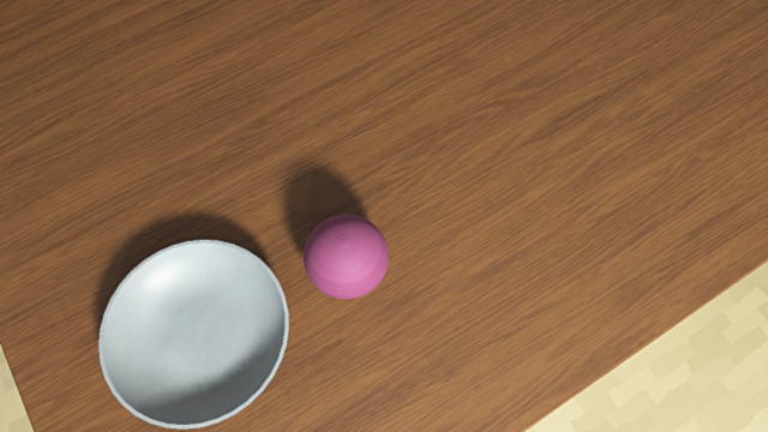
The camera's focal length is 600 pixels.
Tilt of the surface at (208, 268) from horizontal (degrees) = 35
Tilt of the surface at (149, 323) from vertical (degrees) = 66
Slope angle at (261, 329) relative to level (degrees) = 27
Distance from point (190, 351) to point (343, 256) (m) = 0.16
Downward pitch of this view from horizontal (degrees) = 68
